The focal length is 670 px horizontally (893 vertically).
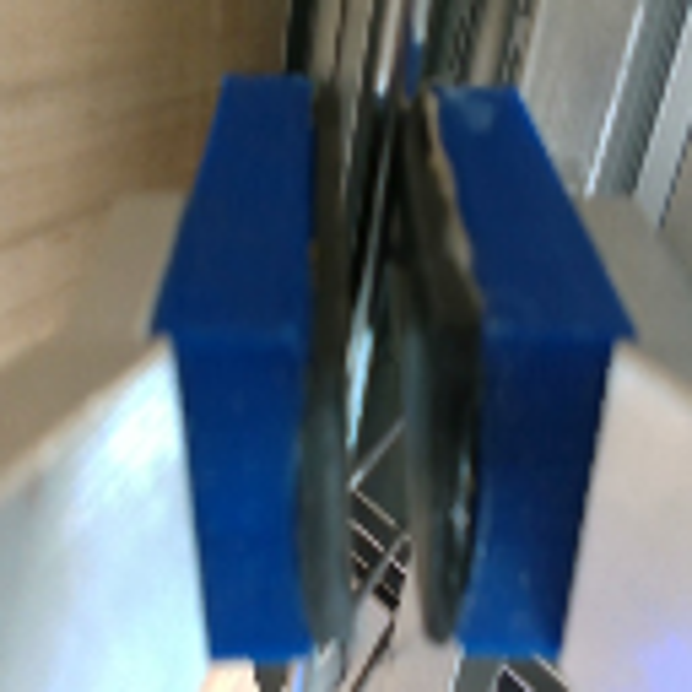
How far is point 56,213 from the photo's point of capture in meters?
0.160

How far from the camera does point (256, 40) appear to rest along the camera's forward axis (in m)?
0.202

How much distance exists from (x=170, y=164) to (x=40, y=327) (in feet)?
0.158

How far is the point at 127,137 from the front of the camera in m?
0.171

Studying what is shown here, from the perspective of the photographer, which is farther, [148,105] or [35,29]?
[148,105]

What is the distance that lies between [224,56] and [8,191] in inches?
2.75

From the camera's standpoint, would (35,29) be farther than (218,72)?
No

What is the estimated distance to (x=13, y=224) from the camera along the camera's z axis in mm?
151

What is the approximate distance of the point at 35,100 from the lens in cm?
14.6

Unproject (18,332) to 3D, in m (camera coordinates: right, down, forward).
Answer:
(-0.079, -0.002, 0.162)

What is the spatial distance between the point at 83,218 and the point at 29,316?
0.072 feet

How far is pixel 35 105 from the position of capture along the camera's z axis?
0.479 feet

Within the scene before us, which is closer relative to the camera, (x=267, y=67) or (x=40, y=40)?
(x=40, y=40)

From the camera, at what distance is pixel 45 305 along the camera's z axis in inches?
6.54

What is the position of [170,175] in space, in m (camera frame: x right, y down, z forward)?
(-0.050, -0.036, 0.189)

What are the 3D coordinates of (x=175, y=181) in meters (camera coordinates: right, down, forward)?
(-0.049, -0.035, 0.191)

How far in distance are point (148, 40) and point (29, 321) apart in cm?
5.9

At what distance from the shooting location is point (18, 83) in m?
0.141

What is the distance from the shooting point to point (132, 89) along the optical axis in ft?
0.549

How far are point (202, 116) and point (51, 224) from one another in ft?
0.168
